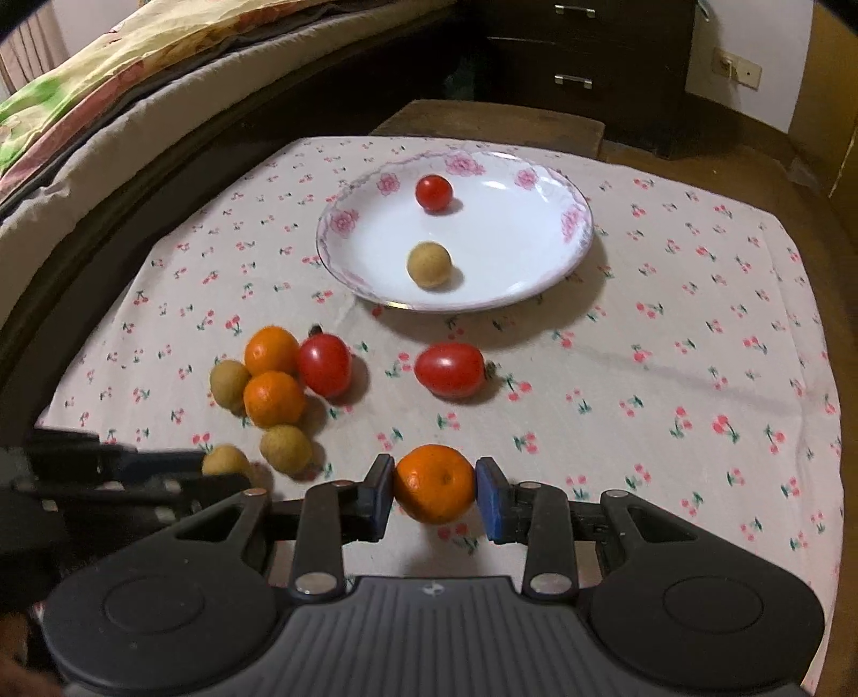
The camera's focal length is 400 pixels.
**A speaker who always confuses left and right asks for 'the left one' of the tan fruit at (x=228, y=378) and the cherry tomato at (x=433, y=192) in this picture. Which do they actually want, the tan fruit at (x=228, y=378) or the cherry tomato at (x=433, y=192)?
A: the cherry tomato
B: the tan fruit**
A: the cherry tomato

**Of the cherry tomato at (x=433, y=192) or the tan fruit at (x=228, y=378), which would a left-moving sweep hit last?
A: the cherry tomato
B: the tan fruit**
B: the tan fruit

